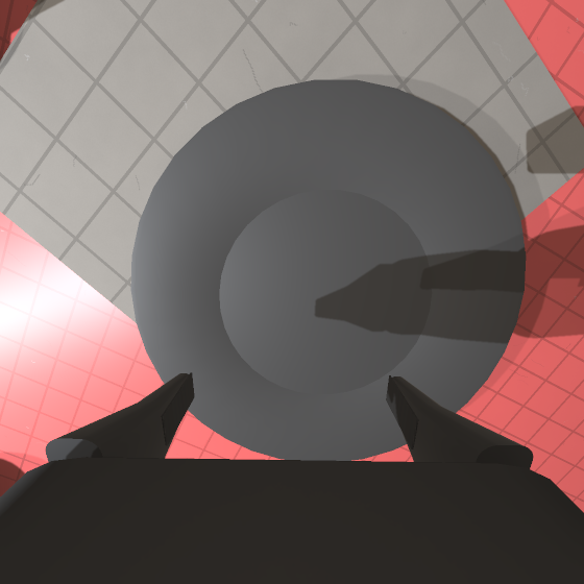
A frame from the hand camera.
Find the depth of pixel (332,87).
143 millimeters
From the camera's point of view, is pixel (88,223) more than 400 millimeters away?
No
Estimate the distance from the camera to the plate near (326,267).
178 millimeters
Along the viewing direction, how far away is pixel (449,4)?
146 millimeters
